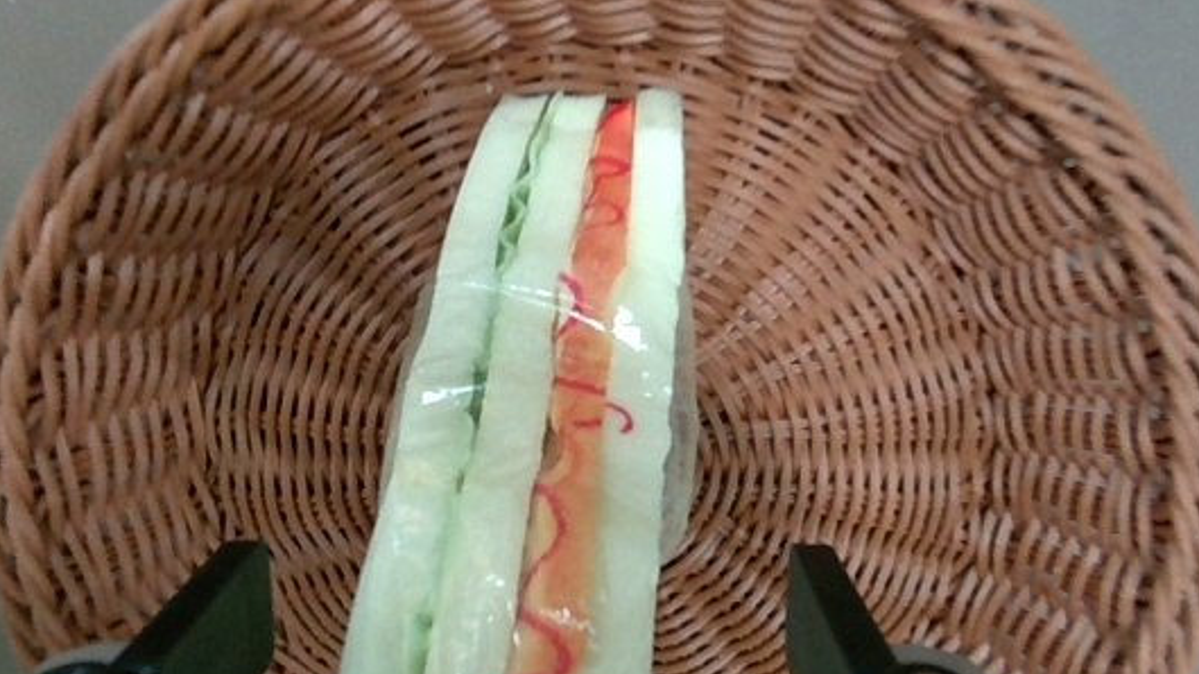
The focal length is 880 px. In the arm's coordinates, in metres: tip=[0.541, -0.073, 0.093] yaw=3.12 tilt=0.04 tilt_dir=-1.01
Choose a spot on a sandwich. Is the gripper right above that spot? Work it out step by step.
Sandwich: at (550, 471)
Spot straight below the gripper: (536, 559)
Offset right in the picture ≈ 0.004 m
Offset up in the picture ≈ 0.021 m
Picture right, in the arm's axes = (cos(yaw), sin(yaw)) = (cos(3.12), sin(3.12)) = (-1.000, 0.022)
Picture up, in the arm's axes = (-sin(yaw), cos(yaw)) = (-0.022, -1.000)
Move = offset right × picture right + offset up × picture up = 0.004 × (-1.000, 0.022) + 0.021 × (-0.022, -1.000) = (-0.004, -0.021) m
Target = tip + move = (0.541, -0.073) + (-0.004, -0.021) = (0.537, -0.094) m
Length of the move = √((-0.004)² + (-0.021)²) = 0.021 m
Lined up (within 0.02 m)? 0.021 ≥ 0.02, so no
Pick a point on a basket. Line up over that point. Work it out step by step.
Basket: at (958, 290)
Spot straight below the gripper: (536, 559)
Offset right in the picture ≈ 0.107 m
Offset up in the picture ≈ 0.038 m
Picture right, in the arm's axes = (cos(yaw), sin(yaw)) = (cos(3.12), sin(3.12)) = (-1.000, 0.022)
Picture up, in the arm's axes = (-sin(yaw), cos(yaw)) = (-0.022, -1.000)
Move = offset right × picture right + offset up × picture up = 0.107 × (-1.000, 0.022) + 0.038 × (-0.022, -1.000) = (-0.108, -0.036) m
Target = tip + move = (0.541, -0.073) + (-0.108, -0.036) = (0.433, -0.109) m
Length of the move = √((-0.108)² + (-0.036)²) = 0.114 m
Lined up before the move (within 0.02 m)? 0.114 ≥ 0.02, so no
